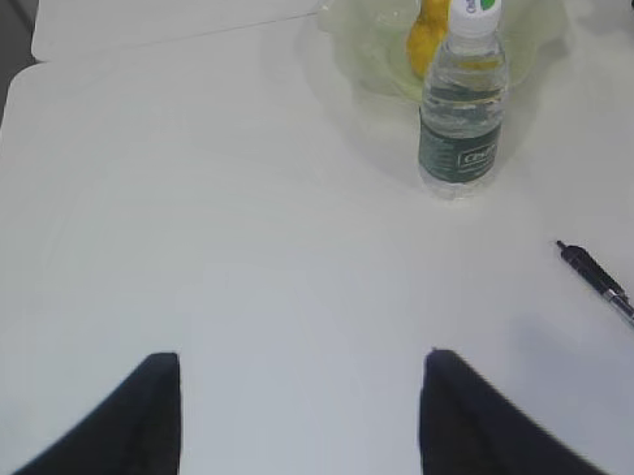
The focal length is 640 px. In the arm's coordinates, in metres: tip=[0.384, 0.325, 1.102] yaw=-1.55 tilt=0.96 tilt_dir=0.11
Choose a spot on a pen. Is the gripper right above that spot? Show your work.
Pen: pixel (574, 255)
Spot straight below the gripper: below the picture
Error right in the picture: about 0.170 m
Error up in the picture: about 0.209 m
Picture right, in the arm's axes = (cos(yaw), sin(yaw)) = (cos(-1.55), sin(-1.55)) = (0.021, -1.000)
Picture up, in the arm's axes = (-sin(yaw), cos(yaw)) = (1.000, 0.021)
Move = error right * picture right + error up * picture up = 0.170 * (0.021, -1.000) + 0.209 * (1.000, 0.021) = (0.213, -0.166) m
Target = tip + move = (0.384, 0.325) + (0.213, -0.166) = (0.597, 0.159) m
Length of the move = sqrt(0.213^2 + (-0.166)^2) = 0.270 m
Lined up (within 0.02 m)? 0.270 >= 0.02, so no
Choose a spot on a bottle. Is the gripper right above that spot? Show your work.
Bottle: pixel (466, 80)
Spot straight below the gripper: below the picture
Error right in the picture: about 0.091 m
Error up in the picture: about 0.280 m
Picture right, in the arm's axes = (cos(yaw), sin(yaw)) = (cos(-1.55), sin(-1.55)) = (0.021, -1.000)
Picture up, in the arm's axes = (-sin(yaw), cos(yaw)) = (1.000, 0.021)
Move = error right * picture right + error up * picture up = 0.091 * (0.021, -1.000) + 0.280 * (1.000, 0.021) = (0.282, -0.085) m
Target = tip + move = (0.384, 0.325) + (0.282, -0.085) = (0.666, 0.240) m
Length of the move = sqrt(0.282^2 + (-0.085)^2) = 0.295 m
Lined up (within 0.02 m)? 0.295 >= 0.02, so no
